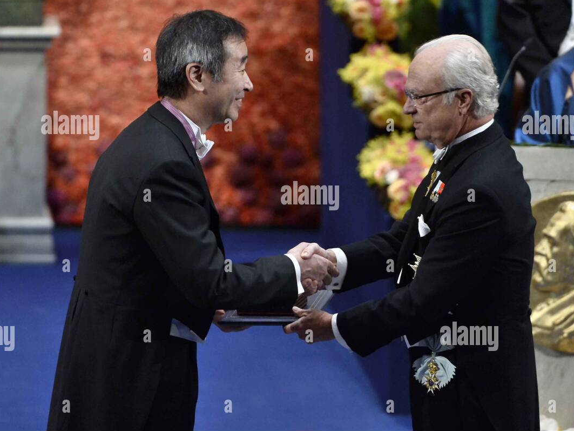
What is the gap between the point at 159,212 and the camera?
220 inches

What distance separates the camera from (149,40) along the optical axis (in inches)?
719

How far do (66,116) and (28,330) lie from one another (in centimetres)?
585

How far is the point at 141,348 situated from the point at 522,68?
4.76m

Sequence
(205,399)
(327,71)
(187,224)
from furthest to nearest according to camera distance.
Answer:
(327,71)
(205,399)
(187,224)

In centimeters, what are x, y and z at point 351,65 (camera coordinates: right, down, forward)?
(34, -79, 1156)

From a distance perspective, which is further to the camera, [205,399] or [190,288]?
[205,399]

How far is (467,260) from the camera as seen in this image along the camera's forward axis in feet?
18.4

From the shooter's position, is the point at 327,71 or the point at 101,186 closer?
the point at 101,186

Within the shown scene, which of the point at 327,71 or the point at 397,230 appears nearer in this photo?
the point at 397,230

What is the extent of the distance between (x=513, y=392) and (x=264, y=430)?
419 centimetres

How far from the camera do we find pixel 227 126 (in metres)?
17.2

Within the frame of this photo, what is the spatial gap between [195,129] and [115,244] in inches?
18.7

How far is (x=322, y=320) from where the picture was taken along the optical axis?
639 centimetres

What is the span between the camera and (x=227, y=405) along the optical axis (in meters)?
10.3

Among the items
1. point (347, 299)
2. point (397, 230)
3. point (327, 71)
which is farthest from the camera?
point (327, 71)

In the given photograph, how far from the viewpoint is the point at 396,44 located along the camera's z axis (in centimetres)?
1194

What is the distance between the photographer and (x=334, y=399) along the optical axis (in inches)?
426

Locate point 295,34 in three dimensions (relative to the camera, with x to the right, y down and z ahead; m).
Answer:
(0.07, -1.51, 18.30)

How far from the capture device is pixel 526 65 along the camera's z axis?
1018cm

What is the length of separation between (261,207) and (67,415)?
41.6 ft

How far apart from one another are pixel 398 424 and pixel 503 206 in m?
4.67

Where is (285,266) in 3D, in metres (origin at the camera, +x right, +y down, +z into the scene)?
(0.00, 0.14, 6.18)
